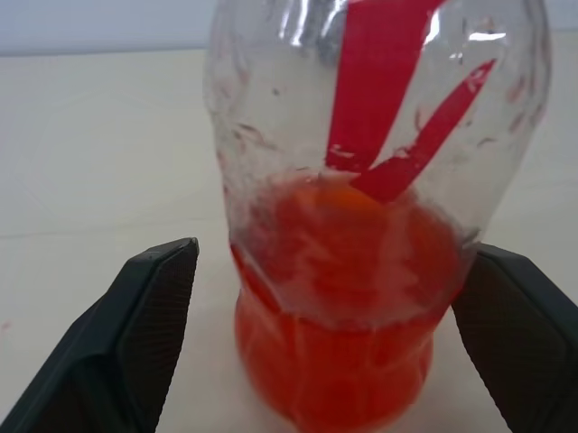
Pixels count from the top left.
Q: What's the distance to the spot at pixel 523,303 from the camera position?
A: 67 millimetres
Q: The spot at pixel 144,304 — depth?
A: 65 millimetres
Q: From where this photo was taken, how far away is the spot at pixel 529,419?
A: 66 millimetres
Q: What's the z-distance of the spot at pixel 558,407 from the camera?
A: 61 millimetres
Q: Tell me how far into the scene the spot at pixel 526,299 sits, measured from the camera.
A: 67 millimetres
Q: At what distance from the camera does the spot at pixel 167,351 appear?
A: 74 millimetres
